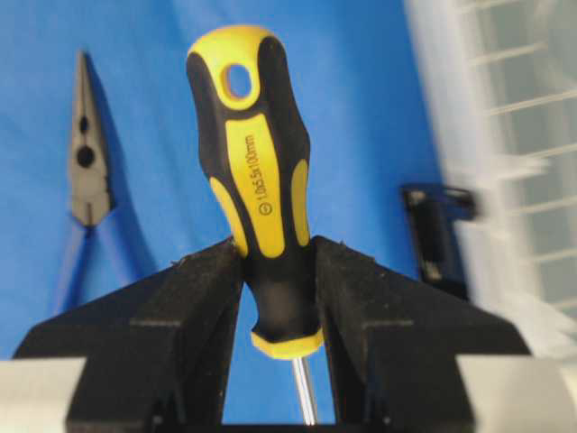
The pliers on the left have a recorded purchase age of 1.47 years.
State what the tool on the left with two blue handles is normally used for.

Gripping and bending wire or small parts.

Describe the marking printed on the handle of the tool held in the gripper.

It has a small circled minus-like symbol and the text 1.0x5.5x100mm printed in dark lettering.

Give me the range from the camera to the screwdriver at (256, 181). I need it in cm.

12.5 cm.

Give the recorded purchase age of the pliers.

1.47 years

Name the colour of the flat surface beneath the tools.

The surface is blue.

